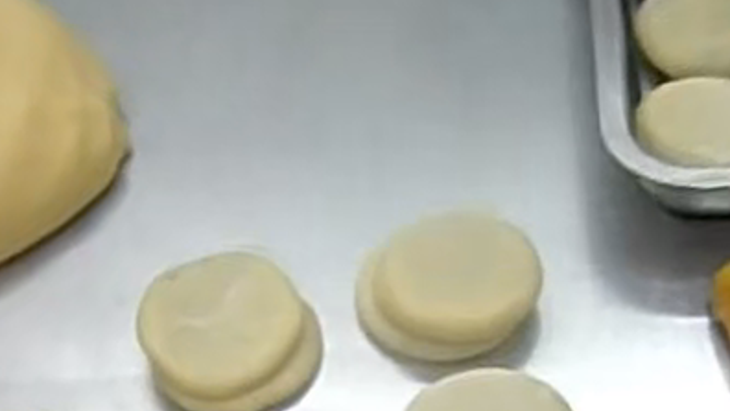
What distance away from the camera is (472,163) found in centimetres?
65.6

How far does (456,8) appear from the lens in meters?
0.728

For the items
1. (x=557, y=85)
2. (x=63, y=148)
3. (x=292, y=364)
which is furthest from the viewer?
(x=557, y=85)

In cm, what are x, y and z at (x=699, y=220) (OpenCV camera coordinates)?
(14.3, 0.6, 60.3)

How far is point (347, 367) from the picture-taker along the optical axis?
56.4 cm

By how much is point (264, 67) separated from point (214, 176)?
8.1 centimetres

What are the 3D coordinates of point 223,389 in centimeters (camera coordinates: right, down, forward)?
(-5.4, 7.1, 53.5)

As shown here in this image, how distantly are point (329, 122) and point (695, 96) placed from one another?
0.173m

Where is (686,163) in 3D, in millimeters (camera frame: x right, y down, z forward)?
(133, -17, 586)

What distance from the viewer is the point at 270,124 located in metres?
0.679

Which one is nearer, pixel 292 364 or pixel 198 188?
pixel 292 364

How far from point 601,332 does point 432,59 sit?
0.194 m

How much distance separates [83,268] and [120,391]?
0.241ft

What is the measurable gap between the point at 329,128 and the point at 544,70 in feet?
0.359

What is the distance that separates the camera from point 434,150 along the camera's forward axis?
664mm

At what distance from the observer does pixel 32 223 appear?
61.5 cm

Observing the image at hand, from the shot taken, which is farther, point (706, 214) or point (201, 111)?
point (201, 111)

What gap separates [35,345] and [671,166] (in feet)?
0.893

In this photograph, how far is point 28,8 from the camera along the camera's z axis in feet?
2.147

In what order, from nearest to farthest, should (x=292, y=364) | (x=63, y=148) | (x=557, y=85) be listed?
(x=292, y=364) → (x=63, y=148) → (x=557, y=85)

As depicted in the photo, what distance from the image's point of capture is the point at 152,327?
0.546 metres

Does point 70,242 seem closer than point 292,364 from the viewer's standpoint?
No

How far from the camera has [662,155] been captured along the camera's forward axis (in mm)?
589
